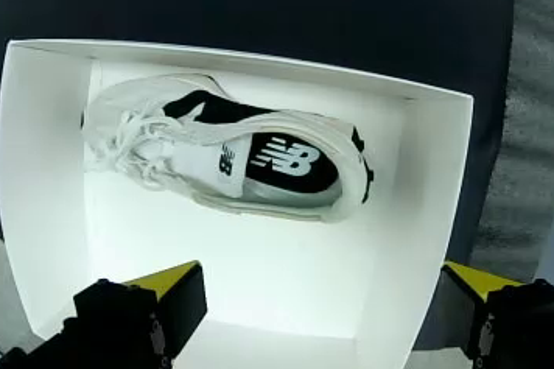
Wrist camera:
With zero at the image's left edge, would a horizontal ruler reading at the shoe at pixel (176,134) exceed one at the white shoebox? Format: JSON
=> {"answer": "no"}
Is the shoe farther from the right or left edge of the photo? Format: JSON
=> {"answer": "right"}
A lid slides in horizontally and hides the white shoebox only after hiding the tongue. From which side of the image does it enter: left or right? Format: JSON
=> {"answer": "left"}
